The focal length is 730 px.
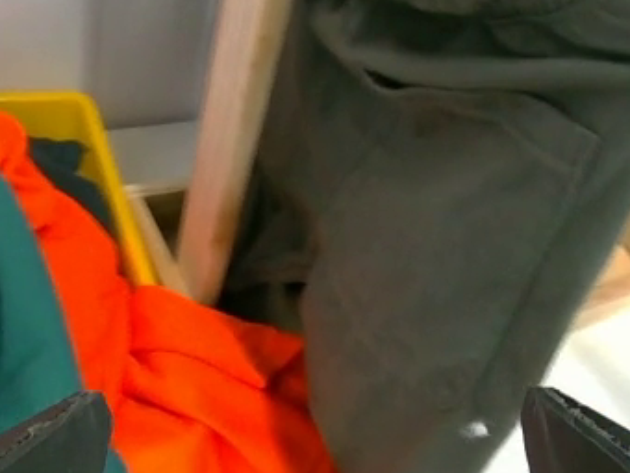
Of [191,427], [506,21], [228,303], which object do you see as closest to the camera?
[506,21]

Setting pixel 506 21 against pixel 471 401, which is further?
pixel 471 401

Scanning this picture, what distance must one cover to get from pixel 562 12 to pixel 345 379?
9.35 inches

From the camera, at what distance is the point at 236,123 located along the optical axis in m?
0.434

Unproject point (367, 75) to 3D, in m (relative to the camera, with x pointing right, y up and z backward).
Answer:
(0.024, 0.074, -0.342)

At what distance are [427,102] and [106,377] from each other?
0.973ft

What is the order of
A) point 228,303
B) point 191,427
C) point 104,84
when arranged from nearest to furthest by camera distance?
point 191,427 < point 228,303 < point 104,84

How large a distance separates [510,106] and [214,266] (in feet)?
0.970

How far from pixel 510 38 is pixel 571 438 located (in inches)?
7.42

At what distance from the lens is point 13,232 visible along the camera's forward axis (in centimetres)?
46.2

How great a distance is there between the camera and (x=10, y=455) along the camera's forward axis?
0.103m

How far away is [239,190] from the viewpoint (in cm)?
47.5

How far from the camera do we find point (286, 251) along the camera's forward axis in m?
0.531

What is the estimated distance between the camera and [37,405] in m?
0.394

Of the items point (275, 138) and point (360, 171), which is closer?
point (360, 171)

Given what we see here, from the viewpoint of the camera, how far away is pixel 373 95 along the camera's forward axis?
0.382 meters

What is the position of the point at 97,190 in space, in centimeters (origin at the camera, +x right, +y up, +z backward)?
(-17.7, 3.8, -59.5)

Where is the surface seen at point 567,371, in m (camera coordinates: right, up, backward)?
(0.242, -0.129, -0.682)

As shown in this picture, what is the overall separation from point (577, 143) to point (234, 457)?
33.0 cm

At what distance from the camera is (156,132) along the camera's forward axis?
761 millimetres

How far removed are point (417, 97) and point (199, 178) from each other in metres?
0.212

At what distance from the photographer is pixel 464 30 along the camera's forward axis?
11.76 inches

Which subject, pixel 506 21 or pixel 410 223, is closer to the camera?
pixel 506 21
